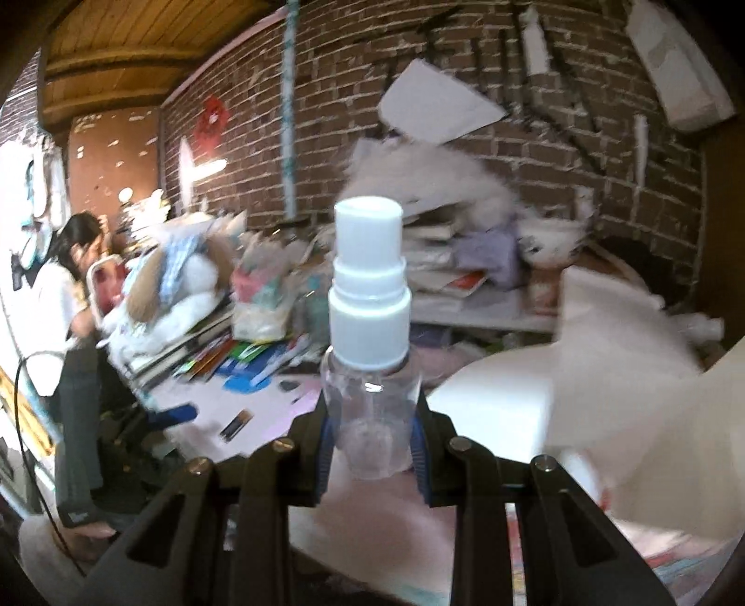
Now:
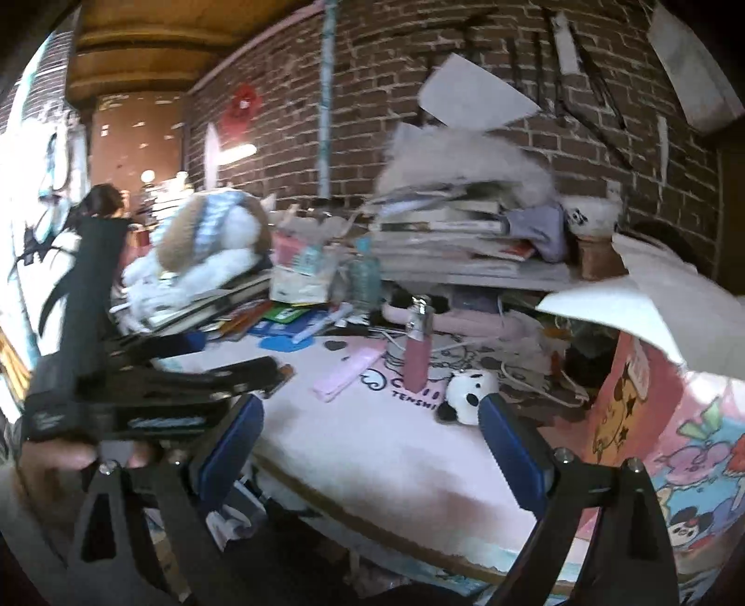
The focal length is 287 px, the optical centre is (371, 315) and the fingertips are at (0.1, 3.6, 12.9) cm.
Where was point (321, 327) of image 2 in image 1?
[278, 366]
